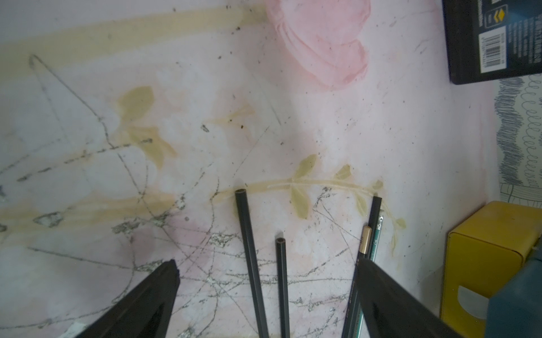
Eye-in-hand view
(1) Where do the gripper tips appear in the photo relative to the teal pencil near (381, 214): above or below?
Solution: Below.
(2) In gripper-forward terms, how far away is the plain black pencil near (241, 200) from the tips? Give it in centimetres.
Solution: 3.6
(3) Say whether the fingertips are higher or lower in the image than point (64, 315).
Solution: Higher.
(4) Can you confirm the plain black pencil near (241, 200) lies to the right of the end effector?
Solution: Nope.
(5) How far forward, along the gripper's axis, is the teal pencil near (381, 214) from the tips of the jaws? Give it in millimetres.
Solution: 102
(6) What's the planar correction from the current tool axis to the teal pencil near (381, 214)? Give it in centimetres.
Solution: 12.6 to the right, 5.2 down
